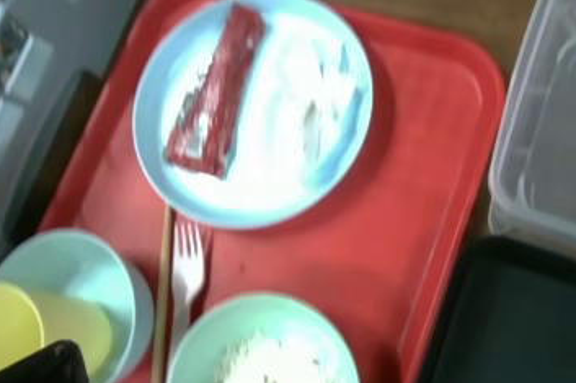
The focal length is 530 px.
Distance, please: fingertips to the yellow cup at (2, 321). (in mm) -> 320
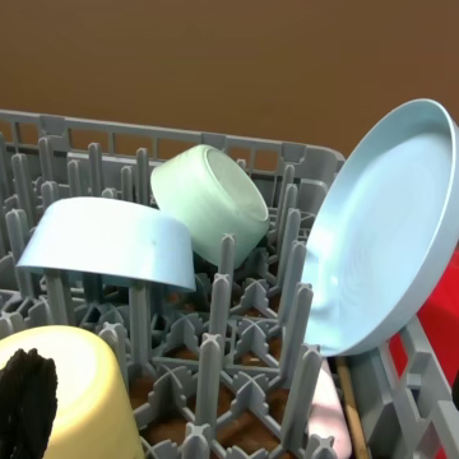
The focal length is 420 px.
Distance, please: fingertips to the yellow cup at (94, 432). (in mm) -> 85
